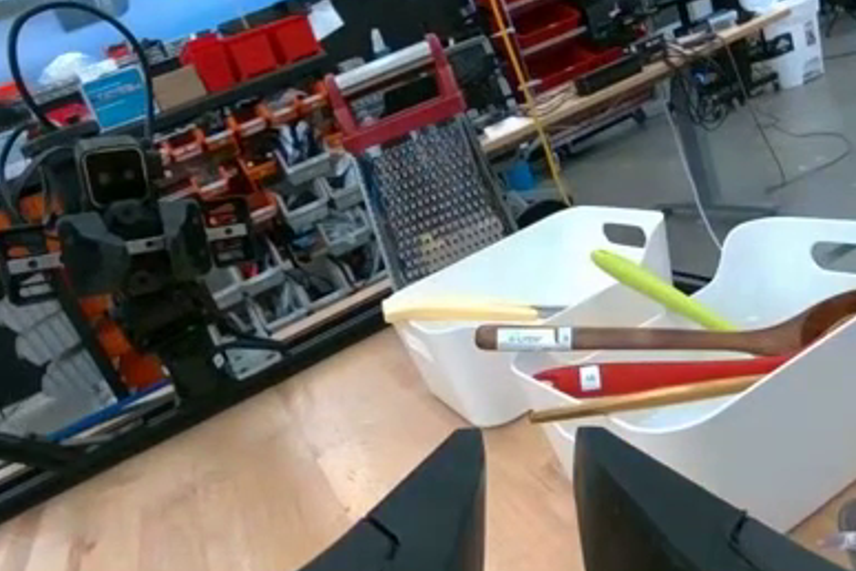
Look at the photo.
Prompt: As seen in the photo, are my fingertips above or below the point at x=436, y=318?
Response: below

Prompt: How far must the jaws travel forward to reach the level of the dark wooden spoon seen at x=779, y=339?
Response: approximately 248mm

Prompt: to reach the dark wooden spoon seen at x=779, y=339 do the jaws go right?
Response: yes

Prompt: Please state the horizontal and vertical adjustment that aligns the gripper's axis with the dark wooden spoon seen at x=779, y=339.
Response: 156mm right; 76mm down

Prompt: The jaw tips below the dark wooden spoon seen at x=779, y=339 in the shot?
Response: yes

